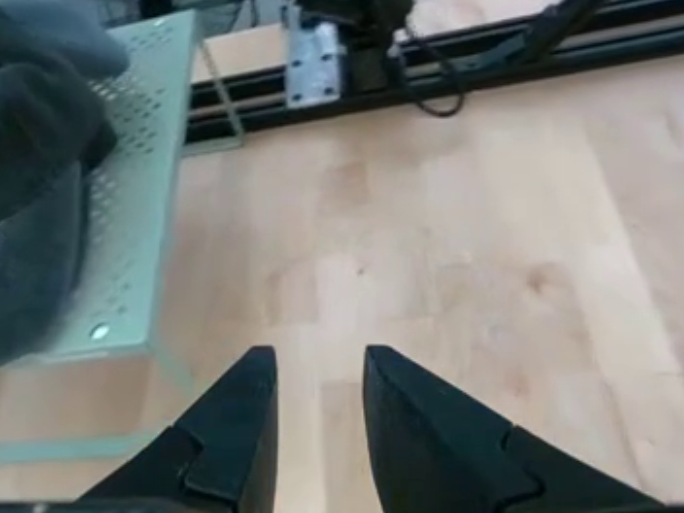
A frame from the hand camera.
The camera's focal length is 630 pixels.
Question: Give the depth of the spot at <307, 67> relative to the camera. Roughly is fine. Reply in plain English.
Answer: It's roughly 0.66 m from the lens.

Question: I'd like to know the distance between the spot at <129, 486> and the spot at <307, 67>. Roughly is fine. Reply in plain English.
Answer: Close to 0.64 m.

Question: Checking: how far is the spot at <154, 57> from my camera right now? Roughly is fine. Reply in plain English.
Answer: Approximately 0.49 m.

